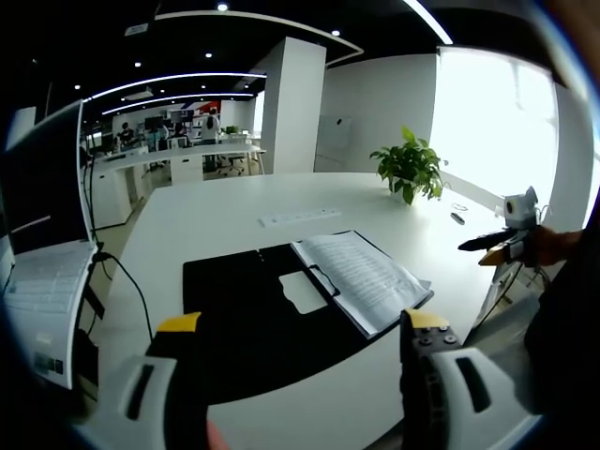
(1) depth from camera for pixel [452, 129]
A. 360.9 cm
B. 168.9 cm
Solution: B. 168.9 cm
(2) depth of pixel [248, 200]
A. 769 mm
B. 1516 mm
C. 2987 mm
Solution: A. 769 mm
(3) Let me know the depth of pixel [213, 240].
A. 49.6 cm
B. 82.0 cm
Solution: A. 49.6 cm
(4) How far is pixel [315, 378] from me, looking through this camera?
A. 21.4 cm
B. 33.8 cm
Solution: A. 21.4 cm
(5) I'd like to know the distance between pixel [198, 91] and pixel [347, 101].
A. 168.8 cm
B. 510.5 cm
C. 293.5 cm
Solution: B. 510.5 cm
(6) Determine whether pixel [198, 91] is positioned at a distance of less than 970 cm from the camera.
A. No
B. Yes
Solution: B. Yes
